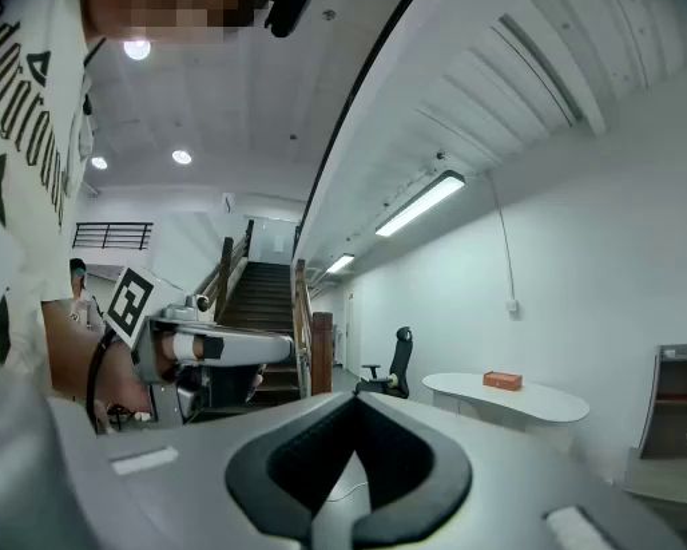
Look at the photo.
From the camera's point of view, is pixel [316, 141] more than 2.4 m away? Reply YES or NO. YES.
